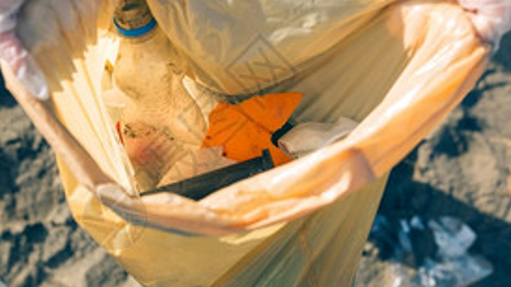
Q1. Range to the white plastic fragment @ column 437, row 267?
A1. Around 93.9 cm.

